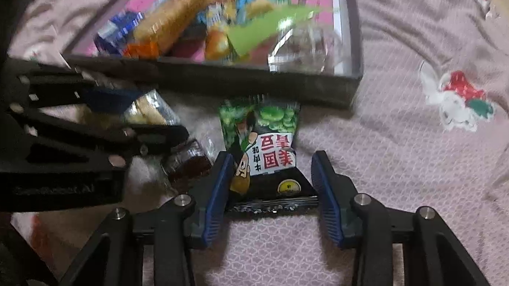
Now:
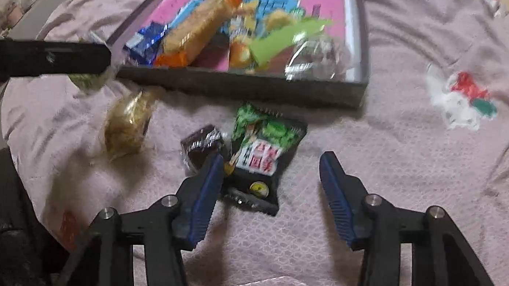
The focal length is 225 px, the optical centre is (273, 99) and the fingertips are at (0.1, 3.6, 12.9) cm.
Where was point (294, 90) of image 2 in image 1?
[279, 85]
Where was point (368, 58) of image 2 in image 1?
[360, 52]
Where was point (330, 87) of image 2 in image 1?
[319, 82]
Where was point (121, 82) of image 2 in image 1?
[90, 74]
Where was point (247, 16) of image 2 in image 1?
[228, 4]
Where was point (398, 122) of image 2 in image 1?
[394, 122]
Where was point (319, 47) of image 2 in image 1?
[308, 36]
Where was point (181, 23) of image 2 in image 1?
[155, 11]
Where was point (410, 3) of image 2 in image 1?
out of view
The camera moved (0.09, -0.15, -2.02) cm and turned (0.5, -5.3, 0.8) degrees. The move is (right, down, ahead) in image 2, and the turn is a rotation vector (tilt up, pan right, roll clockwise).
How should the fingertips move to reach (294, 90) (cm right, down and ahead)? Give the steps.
In image 1: (279, 85)
Lens distortion: small
Corrected for the turn = (279, 85) rotated by (-0.5, 5.3, -0.8) degrees = (300, 87)
Disparity in x = 300 - 294 = 6 px, too small to triangulate
Depth ≈ 16.0 cm
Right of the camera = (x - centre x) * depth / focal length = (294 - 273) * 16.0 / 225 = 1.5 cm
Down from the camera = (y - centre y) * depth / focal length = (90 - 99) * 16.0 / 225 = -0.6 cm
From the fingertips = (right, down, depth) - fingertips = (1.5, -0.6, 16.0) - (0.1, 3.6, 12.9) = (1.4, -4.2, 3.1) cm
Between the fingers? no
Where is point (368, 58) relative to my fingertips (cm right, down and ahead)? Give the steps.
In image 1: (360, 52)
Lens distortion: too large to triangulate
Depth ≈ 15.1 cm
Right of the camera ≈ 6.9 cm
Down from the camera ≈ -3.0 cm
From the fingertips = (right, down, depth) - fingertips = (6.9, -3.0, 15.1) - (0.1, 3.6, 12.9) = (6.8, -6.6, 2.2) cm
Between the fingers? no
